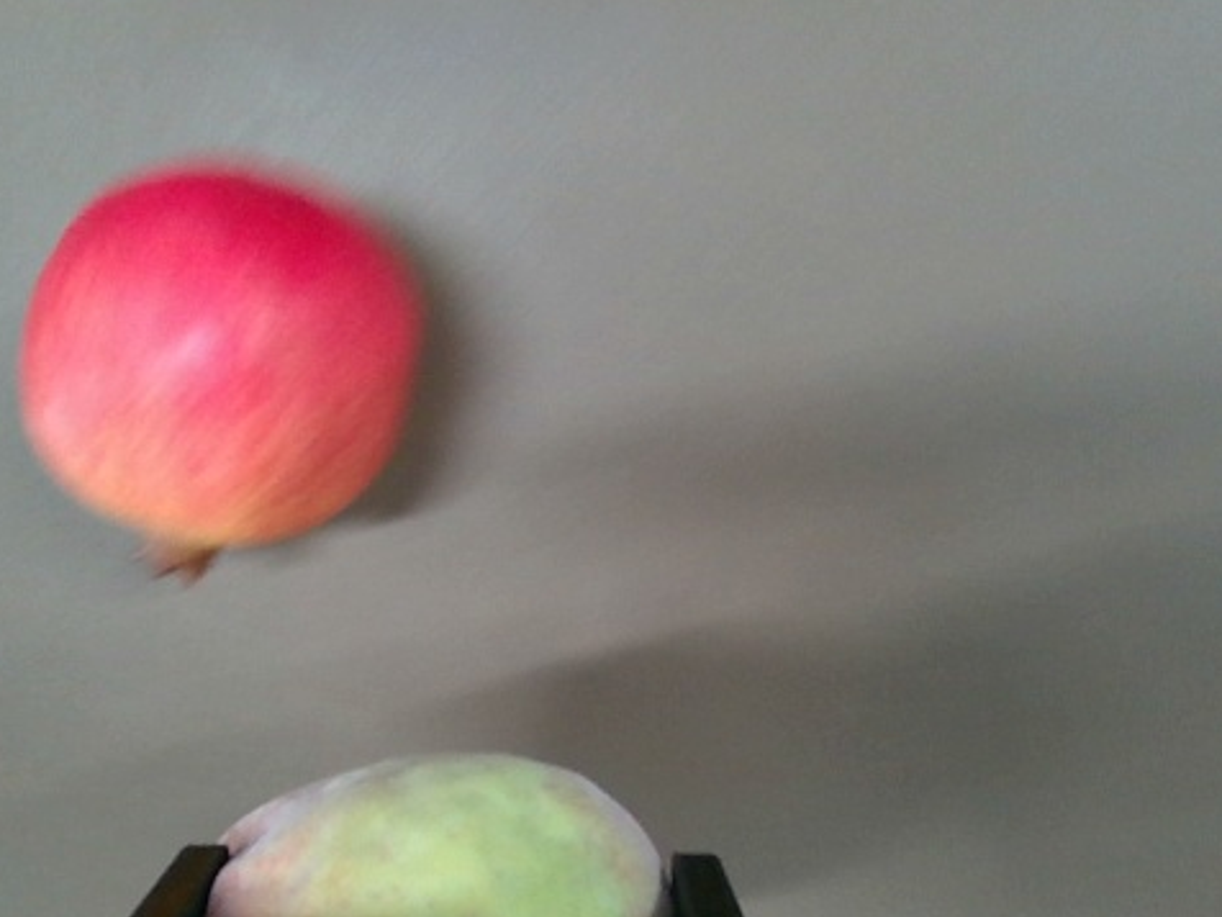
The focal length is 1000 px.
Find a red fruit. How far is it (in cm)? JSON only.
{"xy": [216, 358], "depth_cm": 17.7}
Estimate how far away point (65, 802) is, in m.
0.272
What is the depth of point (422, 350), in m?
0.241
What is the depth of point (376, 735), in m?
0.261
